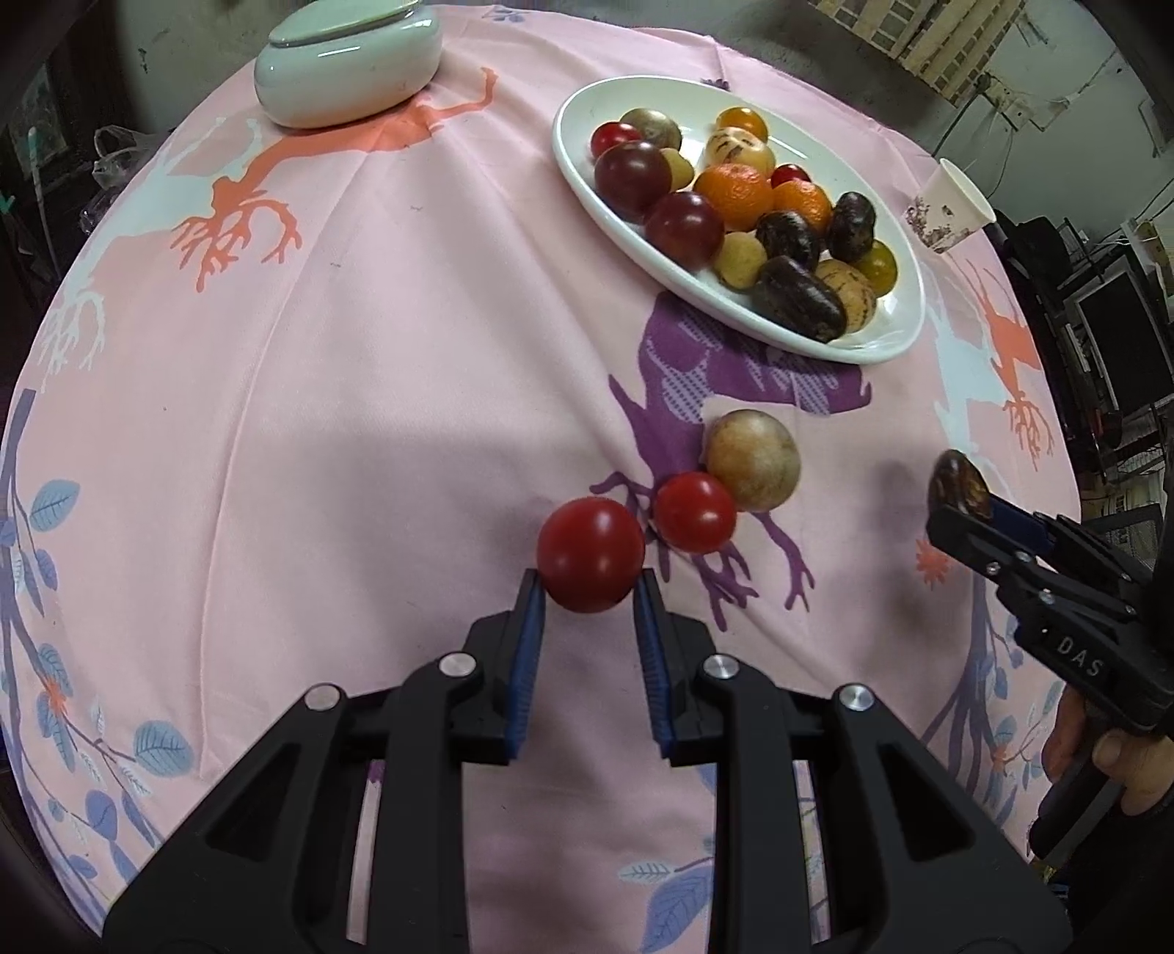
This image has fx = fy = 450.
If the paper cup tows the red cherry tomato at (588,544) behind it, which way is the pair heading in the image, right or left?
Answer:
Right.
Moving sideways, through which edge could the cloth at (320,379) leave the frame after the shorter trip: right or left?
Answer:
Left.
Nudging the cloth at (320,379) so it sits further from the image's vertical centre line means moving it which way, left or right?
Answer:
Left.
From the camera's view, is it untrue that the red cherry tomato at (588,544) is not to the left of the paper cup?
Answer:
Yes.
If a radar at the camera scanned the scene, which of the paper cup or the red cherry tomato at (588,544) would give the shorter echo delay?
Answer:
The red cherry tomato.
If the picture were mirrored top-to-bottom, would the red cherry tomato at (588,544) then sit nearer the top edge than the paper cup?
Answer:
Yes.
